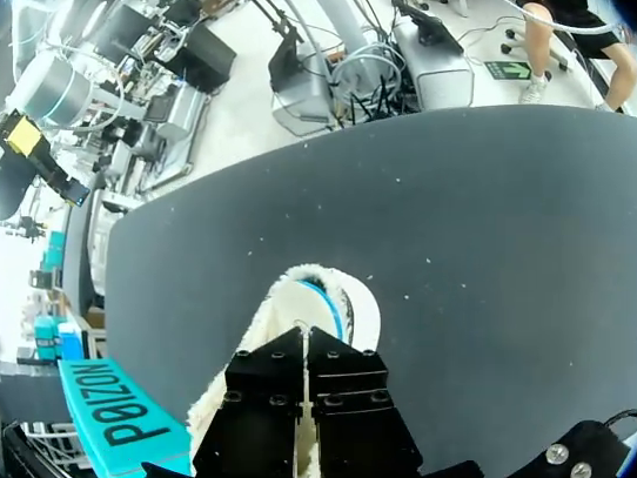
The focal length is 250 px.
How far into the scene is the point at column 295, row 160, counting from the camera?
24 cm or so.
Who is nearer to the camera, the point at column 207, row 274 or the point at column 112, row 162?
The point at column 207, row 274, it seems.
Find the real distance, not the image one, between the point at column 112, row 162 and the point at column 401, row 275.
Close to 322 cm.
